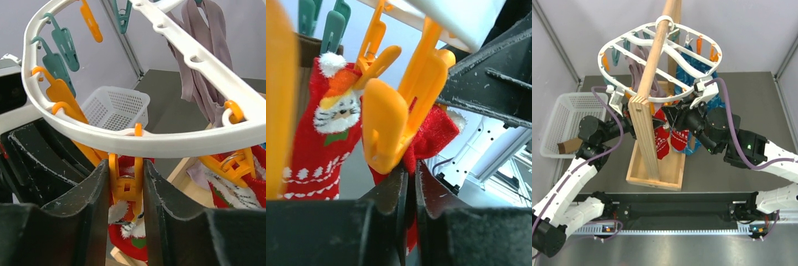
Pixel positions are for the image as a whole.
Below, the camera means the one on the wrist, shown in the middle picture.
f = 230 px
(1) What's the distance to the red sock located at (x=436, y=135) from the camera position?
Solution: about 128 millimetres
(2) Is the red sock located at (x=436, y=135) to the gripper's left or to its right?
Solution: right
